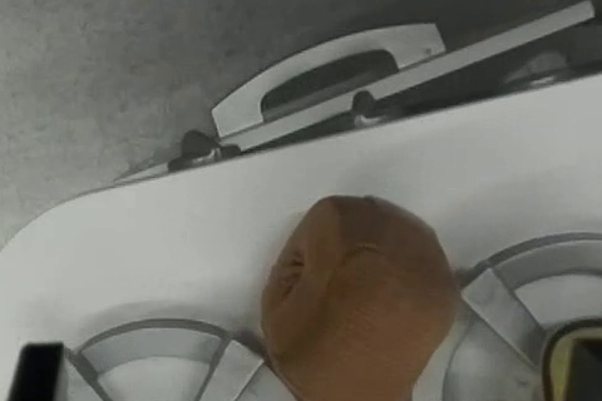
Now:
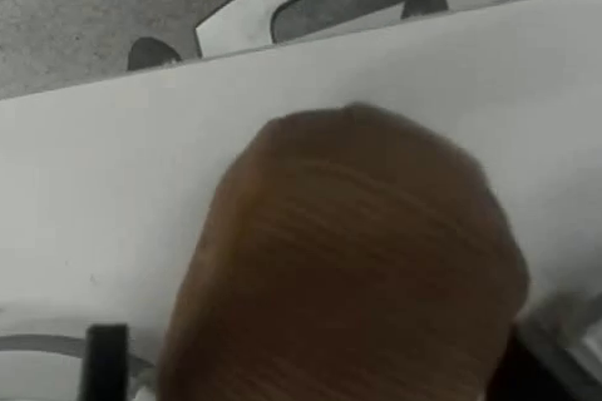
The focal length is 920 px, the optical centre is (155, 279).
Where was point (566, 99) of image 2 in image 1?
[444, 169]
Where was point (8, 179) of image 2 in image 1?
[137, 230]
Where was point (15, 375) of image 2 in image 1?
[150, 342]
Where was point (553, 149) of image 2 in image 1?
[439, 196]
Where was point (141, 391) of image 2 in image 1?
[229, 343]
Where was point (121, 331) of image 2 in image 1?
on the gripper
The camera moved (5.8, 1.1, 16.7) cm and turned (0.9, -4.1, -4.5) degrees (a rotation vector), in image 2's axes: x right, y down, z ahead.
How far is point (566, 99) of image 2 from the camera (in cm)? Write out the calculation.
Same point in image 1: (444, 169)
Lens distortion: small
With the camera's turn undone = (444, 169) rotated by (-0.9, 4.1, 4.5) degrees = (525, 207)
Shift in y = 207 - 99 = 108 px
Pixels from centre = 207 - 279 = -72 px
Depth = (focal length · move down - pixels from centre · move ahead) / shift = (920 · 1.1 - (-72) · 16.7) / 108 = (1012 - (-1202.4)) / 108 = 2214.4 / 108 = 20.5 cm
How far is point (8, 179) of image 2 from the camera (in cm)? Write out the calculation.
Same point in image 1: (137, 230)
Lens distortion: small
With the camera's turn undone = (137, 230) rotated by (-0.9, 4.1, 4.5) degrees = (206, 246)
Shift in x = 206 - 8 = 198 px
Pixels from centre = 206 - 155 = 51 px
Depth = (focal length · move right - pixels from centre · move ahead) / shift = (920 · 5.8 - 51 · 16.7) / 198 = (5336 - 851.7) / 198 = 4484.3 / 198 = 22.6 cm
